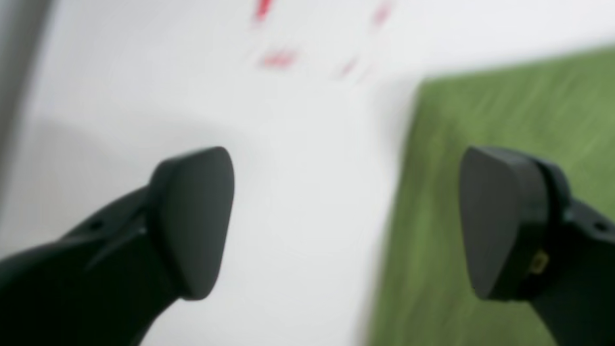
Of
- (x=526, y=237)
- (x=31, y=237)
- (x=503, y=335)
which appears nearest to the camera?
(x=526, y=237)

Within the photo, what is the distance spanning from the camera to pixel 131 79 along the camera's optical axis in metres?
0.250

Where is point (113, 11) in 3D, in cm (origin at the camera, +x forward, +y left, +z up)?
(26.5, 12.9, 10.8)

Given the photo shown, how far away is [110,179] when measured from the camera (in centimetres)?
23.9

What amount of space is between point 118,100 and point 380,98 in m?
0.168

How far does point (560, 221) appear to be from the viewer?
0.209 feet

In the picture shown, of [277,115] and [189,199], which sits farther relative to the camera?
[277,115]

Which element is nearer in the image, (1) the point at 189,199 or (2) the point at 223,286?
(1) the point at 189,199

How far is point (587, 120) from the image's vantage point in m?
0.175

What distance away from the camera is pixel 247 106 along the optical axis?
0.226m

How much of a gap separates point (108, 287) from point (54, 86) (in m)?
0.246

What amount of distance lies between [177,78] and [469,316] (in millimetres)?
223

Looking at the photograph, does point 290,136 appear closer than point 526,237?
No

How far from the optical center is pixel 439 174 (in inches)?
7.46

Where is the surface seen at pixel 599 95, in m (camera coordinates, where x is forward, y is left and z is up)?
(0.176, -0.159, 0.043)

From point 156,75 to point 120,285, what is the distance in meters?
0.202

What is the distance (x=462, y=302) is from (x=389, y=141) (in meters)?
0.096

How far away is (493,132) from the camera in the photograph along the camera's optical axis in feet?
0.611

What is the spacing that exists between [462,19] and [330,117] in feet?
0.317

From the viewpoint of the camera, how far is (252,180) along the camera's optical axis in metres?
0.216

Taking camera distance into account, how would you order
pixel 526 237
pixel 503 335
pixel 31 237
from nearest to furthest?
pixel 526 237
pixel 503 335
pixel 31 237

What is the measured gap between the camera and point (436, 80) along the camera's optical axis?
0.657ft

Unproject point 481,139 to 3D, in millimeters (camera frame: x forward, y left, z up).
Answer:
(187, -96, 19)
